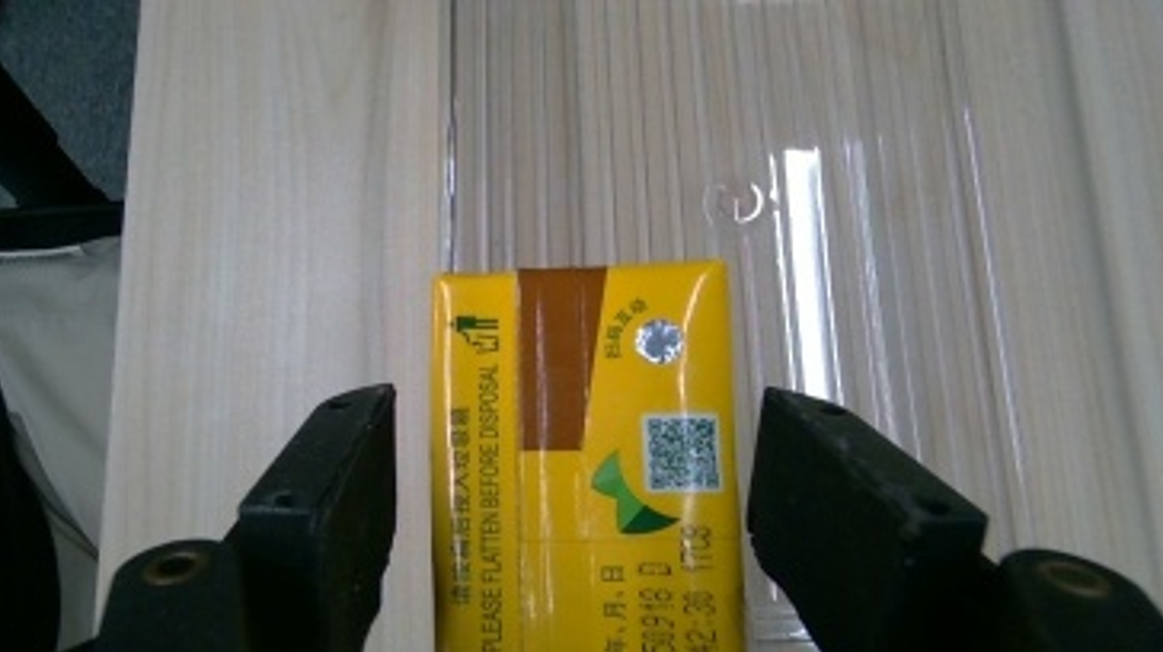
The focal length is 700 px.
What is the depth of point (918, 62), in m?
0.222
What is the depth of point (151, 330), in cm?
21.2
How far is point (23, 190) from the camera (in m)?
0.452
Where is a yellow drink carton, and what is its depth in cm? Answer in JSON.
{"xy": [592, 516], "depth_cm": 8.6}
